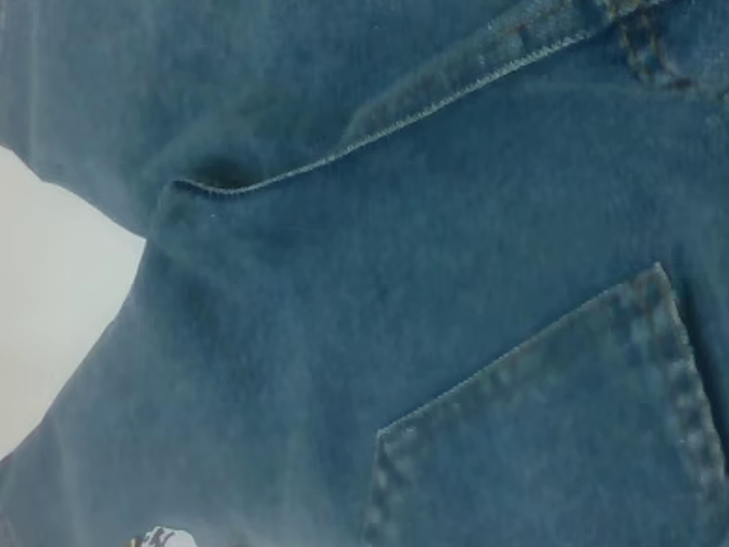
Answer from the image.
- Say the depth of the surface at (230, 116).
[a] 0.352 m
[b] 0.180 m
[c] 1.338 m
[d] 0.686 m
- a
- Of the two, the surface at (221, 34) and the surface at (38, 443), which is closest to the camera?
[a] the surface at (38, 443)
[b] the surface at (221, 34)
- b
- Depth ordering question: the surface at (556, 168) in front of the surface at (221, 83) relative to the camera?
[a] No
[b] Yes
- b
- What is the depth value of the surface at (131, 21)?
[a] 0.828 m
[b] 0.569 m
[c] 0.269 m
[d] 0.391 m
- d
- i need the depth for the surface at (47, 64)
[a] 0.762 m
[b] 0.445 m
- b
- The surface at (131, 21) is how far from the surface at (230, 116)?
[a] 0.066 m
[b] 0.132 m
- a
